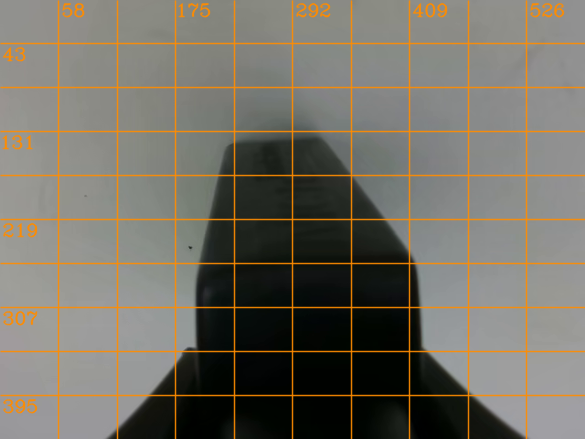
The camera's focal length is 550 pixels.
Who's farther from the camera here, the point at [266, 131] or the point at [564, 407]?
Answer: The point at [564, 407]
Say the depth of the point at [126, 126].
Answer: Roughly 153 millimetres
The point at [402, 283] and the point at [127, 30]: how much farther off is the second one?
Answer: Roughly 64 millimetres
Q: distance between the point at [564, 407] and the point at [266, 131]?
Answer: Roughly 154 millimetres
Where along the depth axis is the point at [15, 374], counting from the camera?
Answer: Roughly 167 millimetres
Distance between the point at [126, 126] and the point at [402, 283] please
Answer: Roughly 100 millimetres
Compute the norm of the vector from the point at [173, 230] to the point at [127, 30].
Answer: Roughly 56 millimetres
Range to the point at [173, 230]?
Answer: Roughly 163 millimetres
